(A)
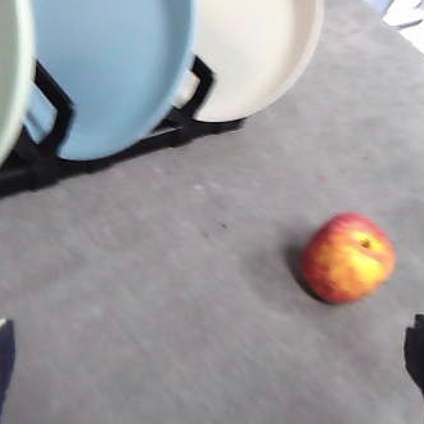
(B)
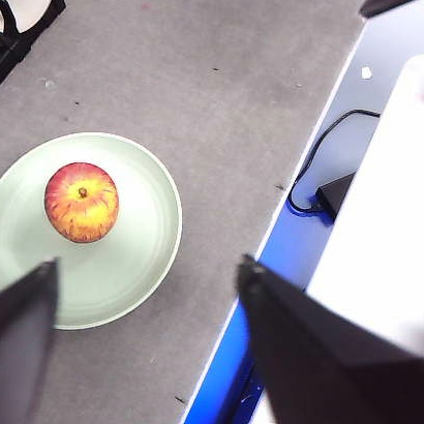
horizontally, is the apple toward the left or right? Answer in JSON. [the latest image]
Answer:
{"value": "left"}
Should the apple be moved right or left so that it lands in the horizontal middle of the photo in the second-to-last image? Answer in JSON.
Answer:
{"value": "left"}
